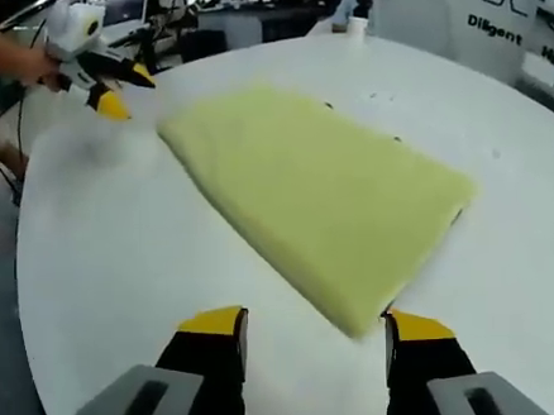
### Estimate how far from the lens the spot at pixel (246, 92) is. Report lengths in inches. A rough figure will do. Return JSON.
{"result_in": 16}

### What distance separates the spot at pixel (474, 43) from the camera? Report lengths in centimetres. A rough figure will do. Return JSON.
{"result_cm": 152}

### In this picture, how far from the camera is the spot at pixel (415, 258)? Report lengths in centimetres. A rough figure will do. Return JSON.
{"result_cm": 17}

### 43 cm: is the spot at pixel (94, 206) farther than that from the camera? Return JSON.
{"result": false}

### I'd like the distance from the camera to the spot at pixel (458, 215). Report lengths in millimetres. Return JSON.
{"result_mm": 219}

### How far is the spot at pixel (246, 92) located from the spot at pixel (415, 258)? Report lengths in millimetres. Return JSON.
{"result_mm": 360}

